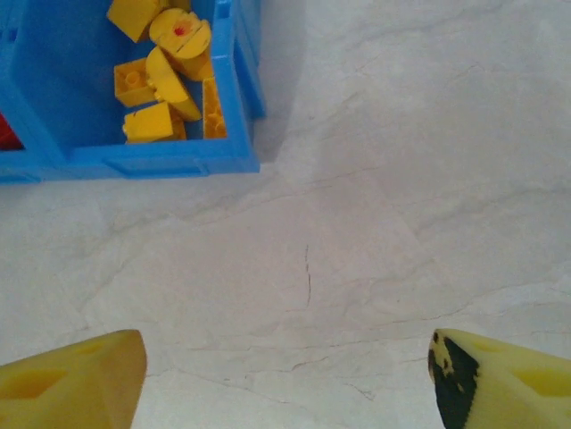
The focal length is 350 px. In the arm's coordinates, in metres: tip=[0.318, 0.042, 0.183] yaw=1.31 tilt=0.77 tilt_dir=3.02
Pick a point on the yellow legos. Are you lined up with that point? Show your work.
Yellow legos: at (165, 76)
Where the gripper would land, going straight down: (318, 332)
Gap right in the picture ≈ -0.117 m
Gap up in the picture ≈ 0.204 m
Picture right, in the arm's axes = (cos(yaw), sin(yaw)) = (cos(1.31), sin(1.31)) = (0.258, 0.966)
Picture up, in the arm's axes = (-sin(yaw), cos(yaw)) = (-0.966, 0.258)
Move = gap right × picture right + gap up × picture up = -0.117 × (0.258, 0.966) + 0.204 × (-0.966, 0.258) = (-0.227, -0.060) m
Target = tip + move = (0.318, 0.042) + (-0.227, -0.060) = (0.091, -0.018) m
Length of the move = √((-0.227)² + (-0.060)²) = 0.235 m
Lined up (within 0.02 m)? 0.235 ≥ 0.02, so no
